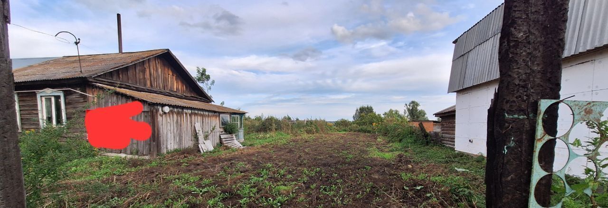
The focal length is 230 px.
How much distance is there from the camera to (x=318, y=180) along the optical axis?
4984 mm

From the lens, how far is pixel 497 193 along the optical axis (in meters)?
1.92

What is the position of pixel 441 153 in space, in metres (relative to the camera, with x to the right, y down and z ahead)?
(4.82, 1.74, 7.87)

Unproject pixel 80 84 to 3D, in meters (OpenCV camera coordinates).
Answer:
(-7.36, -0.62, 7.40)

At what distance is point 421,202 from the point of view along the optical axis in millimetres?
3527

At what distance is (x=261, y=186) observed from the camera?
4441mm

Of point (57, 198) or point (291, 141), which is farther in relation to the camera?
point (291, 141)

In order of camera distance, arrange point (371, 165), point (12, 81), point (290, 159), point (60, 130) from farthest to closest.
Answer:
1. point (290, 159)
2. point (371, 165)
3. point (60, 130)
4. point (12, 81)

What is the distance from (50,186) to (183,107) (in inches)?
250

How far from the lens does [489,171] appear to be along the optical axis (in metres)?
2.06

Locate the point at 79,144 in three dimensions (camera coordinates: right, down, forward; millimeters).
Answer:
(-3076, 559, 3082)

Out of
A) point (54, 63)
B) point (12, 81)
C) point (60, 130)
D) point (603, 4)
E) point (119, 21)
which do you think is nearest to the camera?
point (12, 81)

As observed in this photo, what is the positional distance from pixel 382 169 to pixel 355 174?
0.85 metres

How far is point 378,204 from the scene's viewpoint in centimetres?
353

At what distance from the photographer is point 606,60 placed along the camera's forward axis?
3.66 meters

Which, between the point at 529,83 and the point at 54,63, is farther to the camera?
the point at 54,63

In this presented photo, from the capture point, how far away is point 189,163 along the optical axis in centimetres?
668

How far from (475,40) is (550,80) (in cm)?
677

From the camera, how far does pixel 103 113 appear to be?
682cm

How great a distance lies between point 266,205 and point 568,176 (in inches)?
220

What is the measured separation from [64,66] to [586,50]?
15.6 metres

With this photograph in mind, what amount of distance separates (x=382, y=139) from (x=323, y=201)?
12.0m

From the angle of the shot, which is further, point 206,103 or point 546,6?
point 206,103
